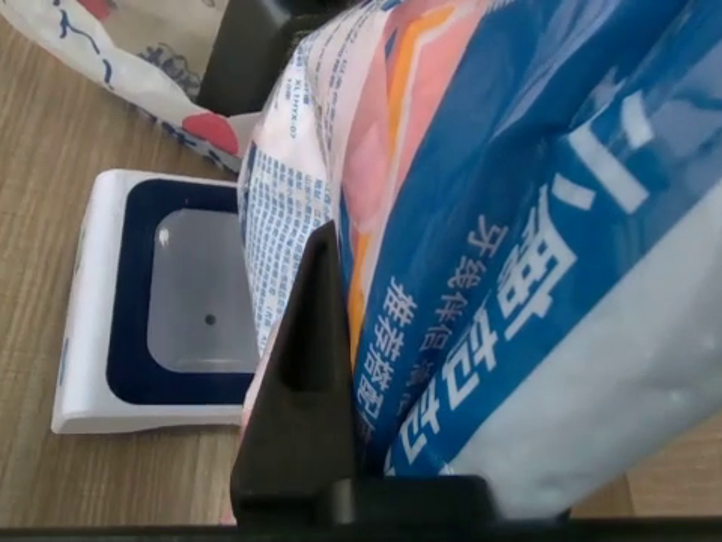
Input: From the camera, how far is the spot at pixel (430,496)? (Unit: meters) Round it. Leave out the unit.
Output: 0.06
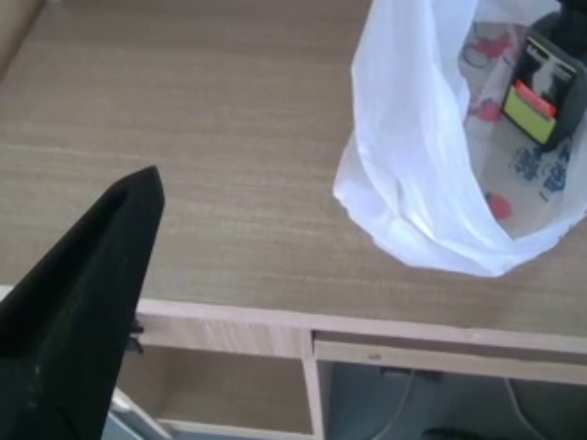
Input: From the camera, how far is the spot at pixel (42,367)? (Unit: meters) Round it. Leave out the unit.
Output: 0.08
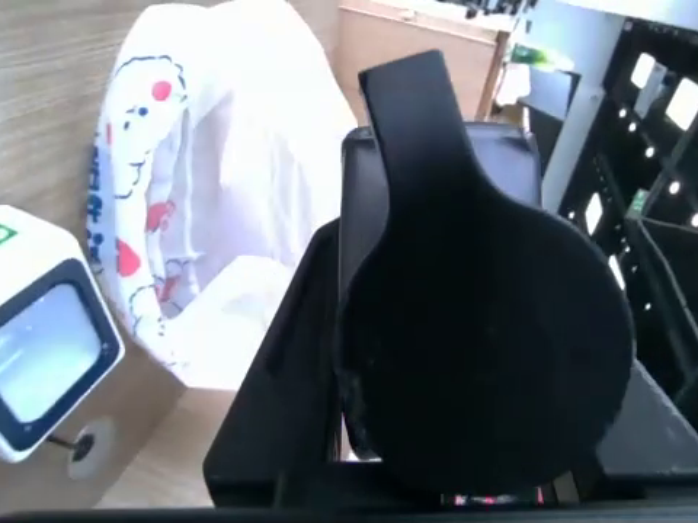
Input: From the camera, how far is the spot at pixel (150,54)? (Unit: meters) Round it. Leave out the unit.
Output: 0.31
